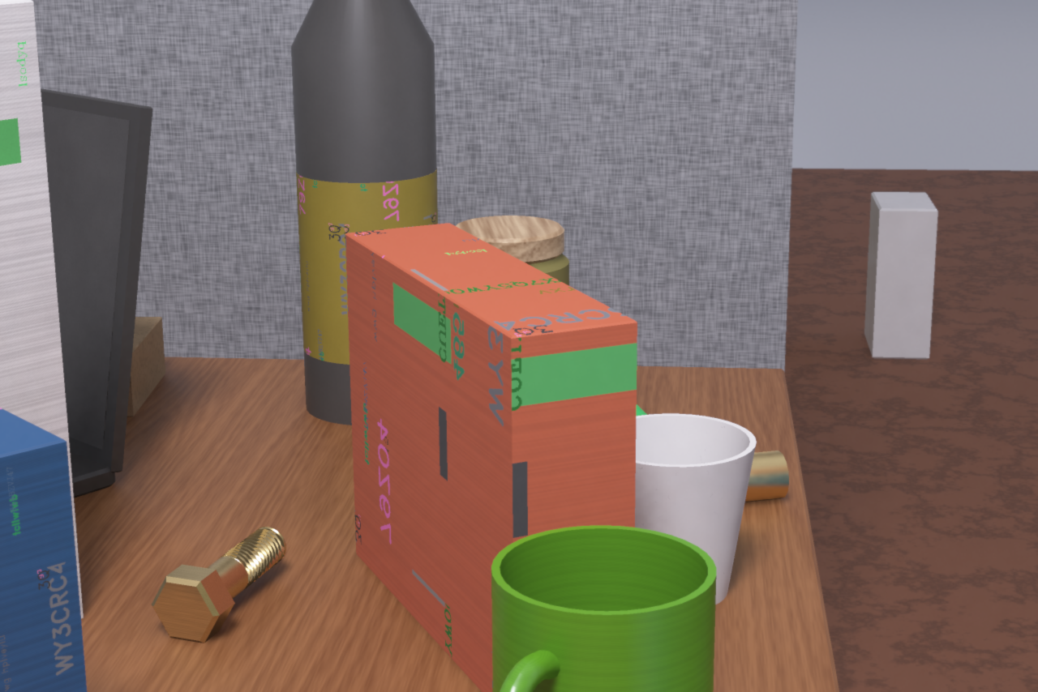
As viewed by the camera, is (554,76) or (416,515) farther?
(554,76)

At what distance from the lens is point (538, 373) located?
28.29 inches

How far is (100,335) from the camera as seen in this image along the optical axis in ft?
3.392

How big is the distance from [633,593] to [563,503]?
6.5cm

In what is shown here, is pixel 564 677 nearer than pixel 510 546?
Yes

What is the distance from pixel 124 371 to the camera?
3.368ft

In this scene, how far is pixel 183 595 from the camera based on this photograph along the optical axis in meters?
0.833

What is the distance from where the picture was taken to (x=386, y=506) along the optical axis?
0.881 metres

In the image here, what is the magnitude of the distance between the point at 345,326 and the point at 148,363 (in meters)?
0.159

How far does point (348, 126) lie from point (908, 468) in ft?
6.484

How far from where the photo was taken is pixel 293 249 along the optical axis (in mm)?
1426

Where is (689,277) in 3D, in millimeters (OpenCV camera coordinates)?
(132, -53, 1404)

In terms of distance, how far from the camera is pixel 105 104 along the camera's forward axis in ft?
3.360

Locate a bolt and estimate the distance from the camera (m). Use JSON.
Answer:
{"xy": [213, 588], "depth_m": 0.836}

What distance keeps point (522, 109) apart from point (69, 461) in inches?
24.52

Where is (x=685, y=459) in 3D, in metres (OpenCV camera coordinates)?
(0.084, 0.057, 0.908)

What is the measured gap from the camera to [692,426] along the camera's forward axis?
905 mm
